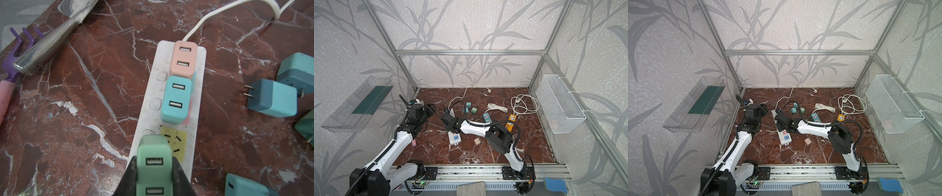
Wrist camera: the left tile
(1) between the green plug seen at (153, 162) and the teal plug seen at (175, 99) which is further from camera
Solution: The teal plug
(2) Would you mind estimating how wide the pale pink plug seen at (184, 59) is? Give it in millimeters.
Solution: 26 millimeters
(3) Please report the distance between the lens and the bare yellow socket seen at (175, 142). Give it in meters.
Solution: 0.139 meters
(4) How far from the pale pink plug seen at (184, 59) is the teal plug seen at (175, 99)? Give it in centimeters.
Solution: 4.2 centimeters
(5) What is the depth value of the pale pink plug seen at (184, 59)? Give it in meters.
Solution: 0.118 meters
